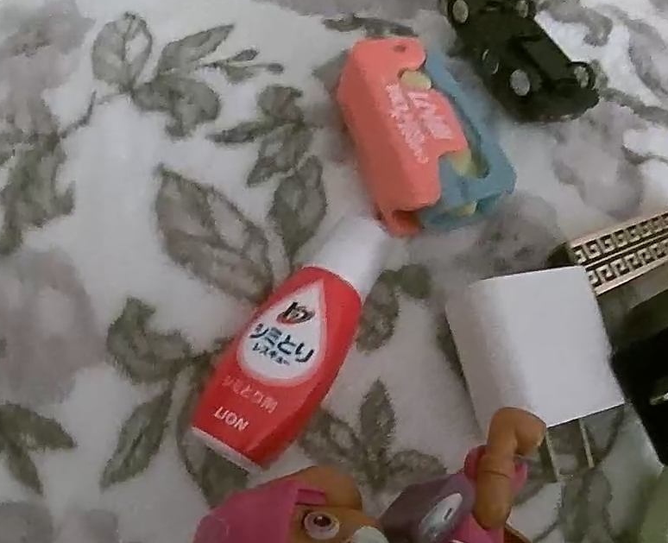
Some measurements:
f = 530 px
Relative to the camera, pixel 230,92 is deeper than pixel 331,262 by 4.1 centimetres.
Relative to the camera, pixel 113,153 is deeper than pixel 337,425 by 2.7 centimetres.
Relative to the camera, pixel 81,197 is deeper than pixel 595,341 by 2.6 centimetres.
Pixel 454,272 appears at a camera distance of 16.4 centimetres.
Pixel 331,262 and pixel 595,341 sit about 7.5 centimetres from each other.
